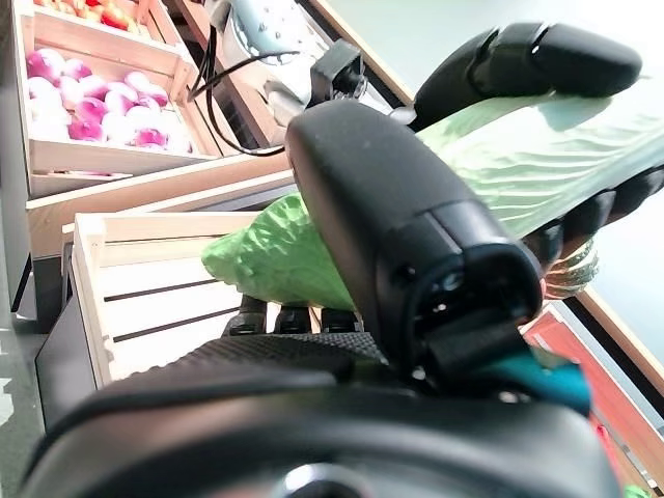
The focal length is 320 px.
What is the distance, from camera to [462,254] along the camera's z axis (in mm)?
55

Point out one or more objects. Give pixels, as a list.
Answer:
- cabbage (519,166)

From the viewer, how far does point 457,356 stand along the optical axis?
60mm

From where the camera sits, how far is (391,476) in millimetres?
45

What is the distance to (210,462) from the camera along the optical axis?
0.152 ft
